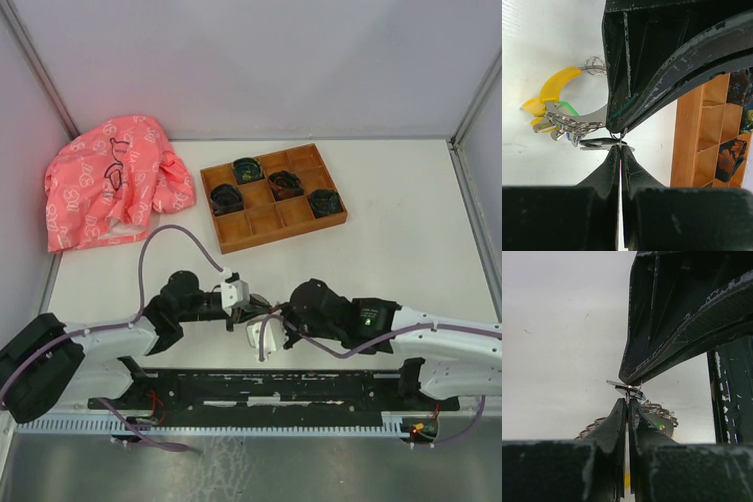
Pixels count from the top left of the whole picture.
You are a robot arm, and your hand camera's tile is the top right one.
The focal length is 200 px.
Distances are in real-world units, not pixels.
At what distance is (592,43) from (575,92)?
0.206ft

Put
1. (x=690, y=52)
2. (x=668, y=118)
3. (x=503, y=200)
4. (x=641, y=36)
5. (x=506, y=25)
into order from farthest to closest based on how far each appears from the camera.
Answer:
(x=668, y=118) > (x=506, y=25) > (x=641, y=36) > (x=690, y=52) > (x=503, y=200)

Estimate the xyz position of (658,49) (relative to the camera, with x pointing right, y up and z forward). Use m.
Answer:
(0.016, 0.039, 0.107)

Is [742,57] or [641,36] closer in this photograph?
[742,57]

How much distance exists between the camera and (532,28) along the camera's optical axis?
8.02 inches

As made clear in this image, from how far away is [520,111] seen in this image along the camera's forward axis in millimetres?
214

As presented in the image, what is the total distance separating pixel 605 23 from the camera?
12.3 cm

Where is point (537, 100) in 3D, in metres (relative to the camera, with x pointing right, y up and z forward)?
(-0.095, 0.026, 0.212)

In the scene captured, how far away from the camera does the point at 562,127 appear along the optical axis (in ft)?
0.58

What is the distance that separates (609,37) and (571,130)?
8.2 cm

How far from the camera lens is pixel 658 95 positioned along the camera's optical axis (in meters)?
0.11

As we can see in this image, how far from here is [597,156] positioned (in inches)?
11.48

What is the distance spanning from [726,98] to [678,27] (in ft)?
1.12

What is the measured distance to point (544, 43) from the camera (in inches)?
8.40

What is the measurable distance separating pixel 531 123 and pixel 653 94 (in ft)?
0.52

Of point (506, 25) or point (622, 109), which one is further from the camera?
point (506, 25)

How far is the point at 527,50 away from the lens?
0.20 meters
